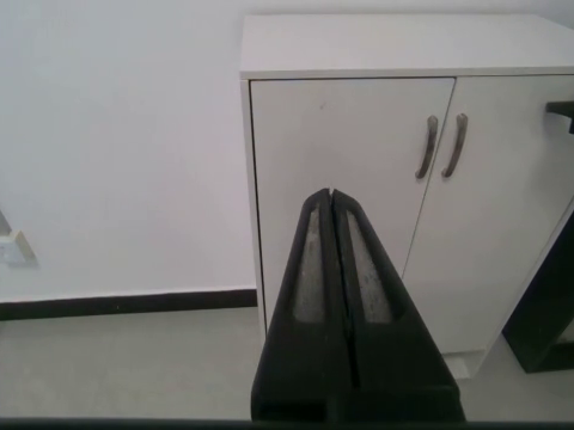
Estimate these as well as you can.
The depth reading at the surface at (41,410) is 847mm.
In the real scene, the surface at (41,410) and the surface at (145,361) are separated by 223mm, point to point.
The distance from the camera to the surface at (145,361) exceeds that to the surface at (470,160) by 436mm.
